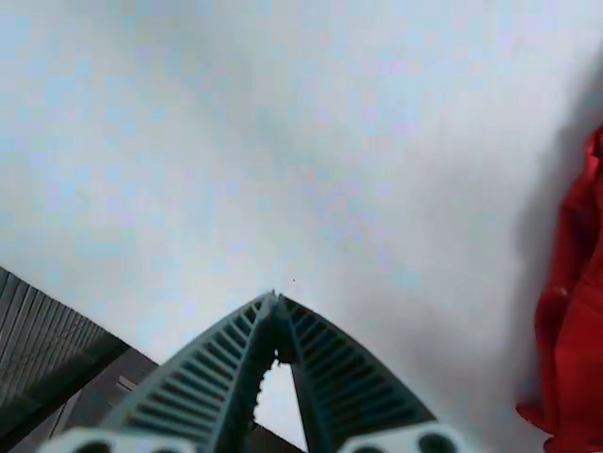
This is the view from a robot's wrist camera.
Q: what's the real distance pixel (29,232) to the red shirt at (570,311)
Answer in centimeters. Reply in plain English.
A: A string stretched from pixel (29,232) to the red shirt at (570,311) would measure 29.4cm.
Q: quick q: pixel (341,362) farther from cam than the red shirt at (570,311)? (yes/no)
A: no
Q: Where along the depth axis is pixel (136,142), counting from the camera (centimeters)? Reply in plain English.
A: The scene depth at pixel (136,142) is 22.9cm.
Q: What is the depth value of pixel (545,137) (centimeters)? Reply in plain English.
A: As far as I can tell, pixel (545,137) is 19.7cm from the camera.
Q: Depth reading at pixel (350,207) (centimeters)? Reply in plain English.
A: Pixel (350,207) lies at roughly 21.8cm from the camera.
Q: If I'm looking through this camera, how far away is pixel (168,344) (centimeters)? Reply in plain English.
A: In this image, the depth of pixel (168,344) is roughly 25.3cm.
